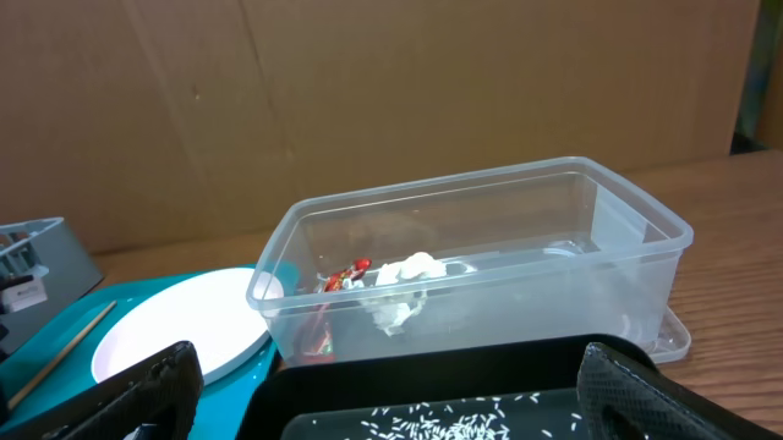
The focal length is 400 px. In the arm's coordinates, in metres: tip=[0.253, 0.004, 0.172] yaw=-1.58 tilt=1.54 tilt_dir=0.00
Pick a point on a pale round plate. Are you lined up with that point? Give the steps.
Pale round plate: pixel (200, 312)
Spot straight below the gripper: below the picture
Offset right in the picture ≈ -0.251 m
Offset up in the picture ≈ 0.285 m
Picture right, in the arm's axes = (cos(yaw), sin(yaw)) = (cos(-1.58), sin(-1.58)) = (-0.009, -1.000)
Picture up, in the arm's axes = (-sin(yaw), cos(yaw)) = (1.000, -0.009)
Move = offset right × picture right + offset up × picture up = -0.251 × (-0.009, -1.000) + 0.285 × (1.000, -0.009) = (0.287, 0.248) m
Target = tip + move = (0.253, 0.004) + (0.287, 0.248) = (0.540, 0.252) m
Distance to move = √(0.287² + 0.248²) = 0.379 m
Lined up (within 0.02 m)? 0.379 ≥ 0.02, so no
